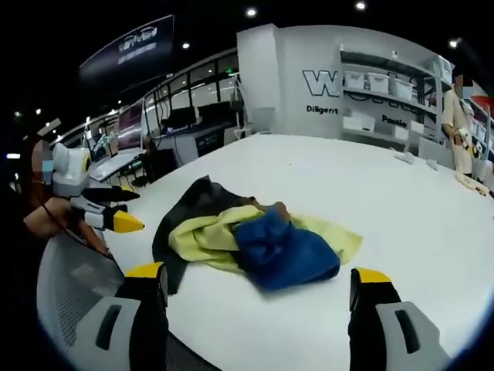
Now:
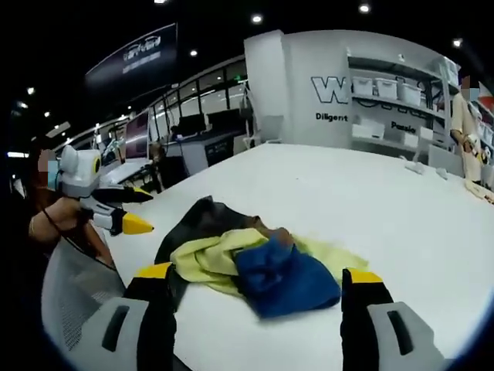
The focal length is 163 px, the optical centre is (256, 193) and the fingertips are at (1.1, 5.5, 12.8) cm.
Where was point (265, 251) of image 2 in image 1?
[264, 223]
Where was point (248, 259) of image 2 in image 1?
[247, 231]
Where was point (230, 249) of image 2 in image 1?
[229, 222]
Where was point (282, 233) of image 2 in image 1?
[280, 207]
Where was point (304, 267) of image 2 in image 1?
[302, 238]
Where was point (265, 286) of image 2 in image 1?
[267, 258]
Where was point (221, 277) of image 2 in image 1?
[221, 254]
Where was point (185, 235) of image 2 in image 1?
[183, 215]
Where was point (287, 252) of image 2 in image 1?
[285, 226]
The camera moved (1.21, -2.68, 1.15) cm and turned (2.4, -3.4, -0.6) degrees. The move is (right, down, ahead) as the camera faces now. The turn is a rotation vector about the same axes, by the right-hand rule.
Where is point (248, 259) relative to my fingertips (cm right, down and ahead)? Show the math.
Match in image 1: (247, 231)
Lens distortion: too large to triangulate
Depth ≈ 21.0 cm
Right of the camera ≈ -1.1 cm
Down from the camera ≈ 8.9 cm
Offset = (right, down, depth) - fingertips = (-1.1, 8.9, 21.0) - (1.1, 5.5, 12.8) = (-2.2, 3.4, 8.2) cm
Between the fingers? no
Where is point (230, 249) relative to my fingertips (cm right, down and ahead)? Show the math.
Match in image 1: (229, 222)
Lens distortion: too large to triangulate
Depth ≈ 22.2 cm
Right of the camera ≈ -3.7 cm
Down from the camera ≈ 7.9 cm
Offset = (right, down, depth) - fingertips = (-3.7, 7.9, 22.2) - (1.1, 5.5, 12.8) = (-4.8, 2.4, 9.4) cm
Between the fingers? no
